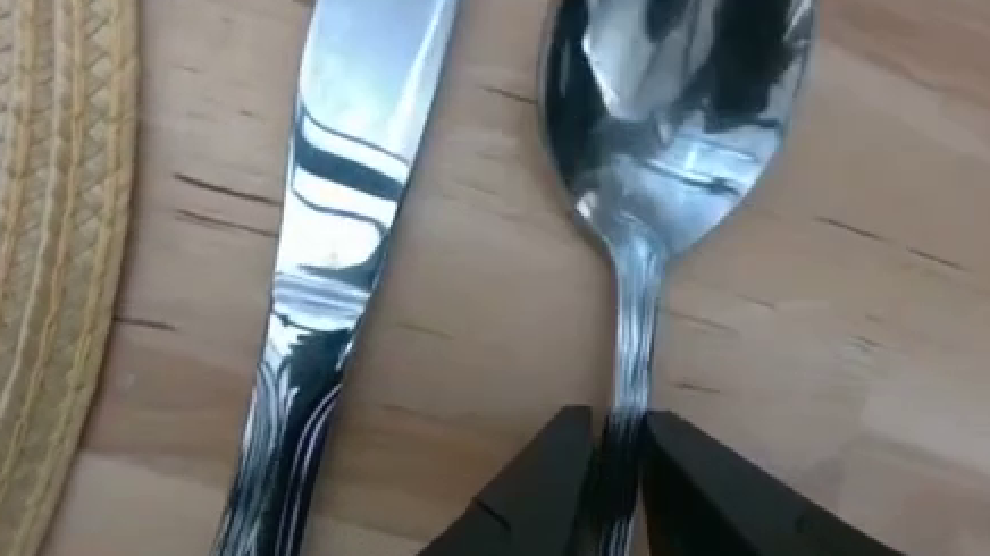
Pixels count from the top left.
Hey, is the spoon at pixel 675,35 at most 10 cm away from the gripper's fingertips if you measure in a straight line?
yes

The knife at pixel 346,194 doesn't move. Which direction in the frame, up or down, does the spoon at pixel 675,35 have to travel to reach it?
down

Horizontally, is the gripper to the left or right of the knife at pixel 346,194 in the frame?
right

